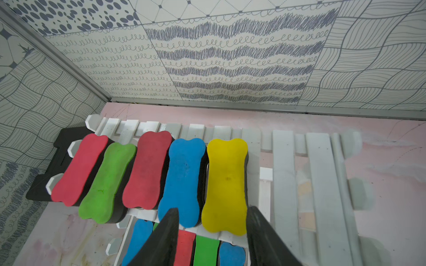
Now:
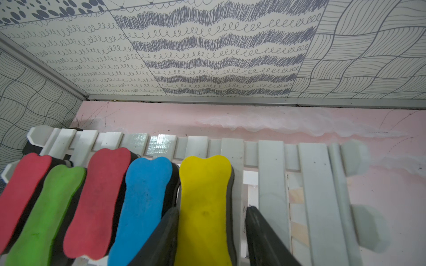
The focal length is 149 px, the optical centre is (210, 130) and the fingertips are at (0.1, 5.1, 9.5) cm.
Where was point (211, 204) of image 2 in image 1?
[232, 172]
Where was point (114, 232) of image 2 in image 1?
[161, 190]
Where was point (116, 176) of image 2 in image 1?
[161, 151]
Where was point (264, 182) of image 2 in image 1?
[277, 161]
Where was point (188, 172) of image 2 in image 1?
[214, 149]
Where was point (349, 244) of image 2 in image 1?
[345, 207]
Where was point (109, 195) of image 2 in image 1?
[156, 165]
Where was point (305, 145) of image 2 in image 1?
[311, 134]
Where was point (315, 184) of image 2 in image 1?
[319, 164]
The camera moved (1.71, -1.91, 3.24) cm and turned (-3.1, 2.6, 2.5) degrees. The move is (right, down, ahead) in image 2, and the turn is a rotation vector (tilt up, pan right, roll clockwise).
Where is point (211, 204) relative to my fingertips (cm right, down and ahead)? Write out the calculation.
Same point in image 1: (232, 172)
Lens distortion: small
Without the rotation = (232, 172) rotated by (3.1, -2.6, -2.5) degrees = (226, 162)
Parallax in y = 162 - 204 = -42 px
Pixels from centre = 162 - 130 = 32 px
Depth = (focal length * move down - pixels from centre * move ahead) / parallax = (149 * (-1.91) - 32 * 3.24) / (-42) = (-284.59 - 103.68) / (-42) = -388.27 / (-42) = 9.2 cm
Right of the camera ~ 0.0 cm
Down from the camera ~ 4.3 cm
From the fingertips = (right, down, depth) - fingertips = (0.0, 4.3, 9.2) - (0.1, 5.1, 9.5) = (-0.1, -0.8, -0.3) cm
If I closed now, would that point be between the fingertips? yes
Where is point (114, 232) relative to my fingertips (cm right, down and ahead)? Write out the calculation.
Same point in image 1: (161, 190)
Lens distortion: small
Without the rotation = (161, 190) rotated by (3.1, -2.6, -2.5) degrees = (157, 184)
Parallax in y = 184 - 232 = -48 px
Pixels from centre = 184 - 130 = 54 px
Depth = (focal length * move down - pixels from centre * move ahead) / parallax = (149 * (-1.91) - 54 * 3.24) / (-48) = (-284.59 - 174.96) / (-48) = -459.55 / (-48) = 9.6 cm
Right of the camera ~ -6.2 cm
Down from the camera ~ 6.1 cm
From the fingertips = (right, down, depth) - fingertips = (-6.2, 6.1, 9.6) - (0.1, 5.1, 9.5) = (-6.3, 1.0, 0.1) cm
If I closed now, would that point be between the fingertips? no
